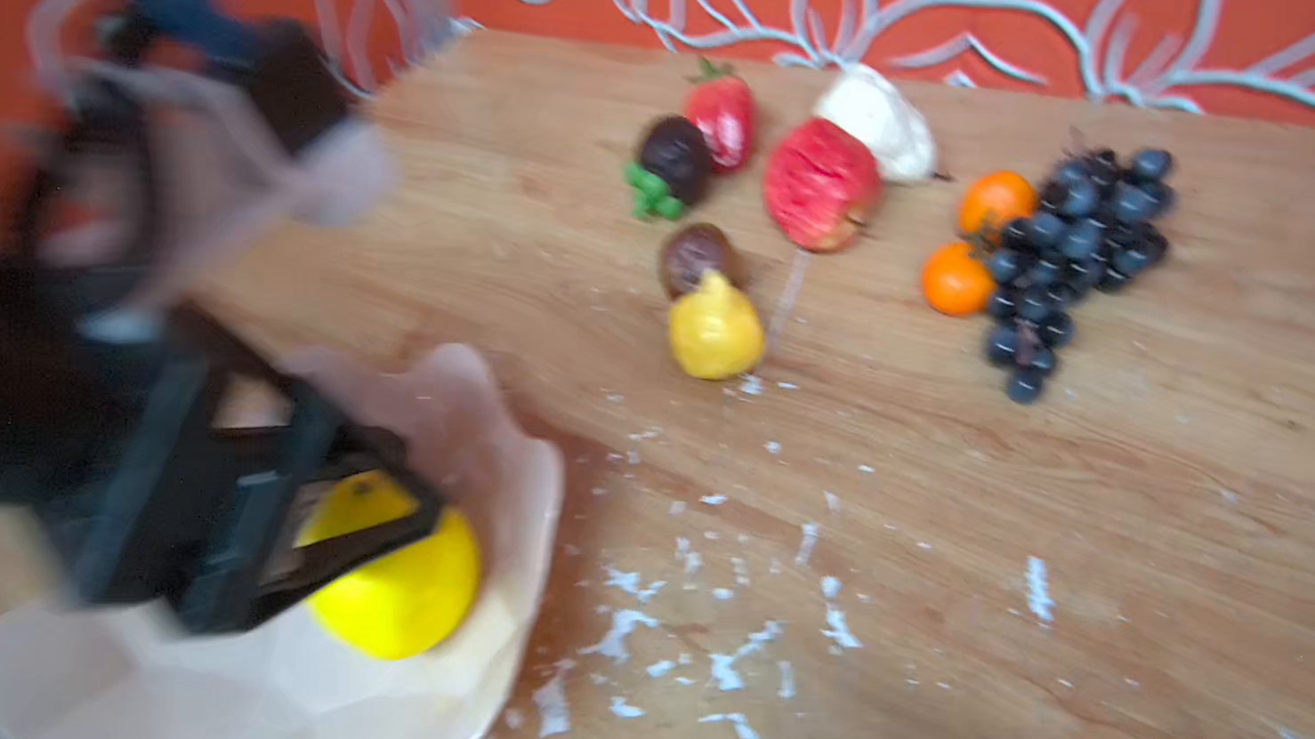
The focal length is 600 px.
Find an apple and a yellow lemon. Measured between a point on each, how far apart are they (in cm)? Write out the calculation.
Apple: at (824, 188), depth ≈ 37.6 cm
Yellow lemon: at (711, 325), depth ≈ 33.1 cm
Gap across the image ≈ 11.6 cm
Depth gap = 37.6 - 33.1 = 4.5 cm
Straight-line distance = sqrt(gap across the image^2 + depth gap^2) = sqrt(11.6^2 + 4.5^2) = 12.4 cm
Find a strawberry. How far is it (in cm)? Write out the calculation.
Position in the image: (722, 102)
Edge pixels: (700, 73), (748, 157)
Size in the image = sqrt((748 - 700)^2 + (157 - 73)^2) = 97 px
True size ≈ 7.8 cm
Depth = focal length * true size / size in the image = 600 * 7.8 / 97 = 48.2 cm
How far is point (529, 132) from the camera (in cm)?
57.4
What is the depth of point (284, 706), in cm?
28.2
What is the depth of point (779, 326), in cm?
38.7
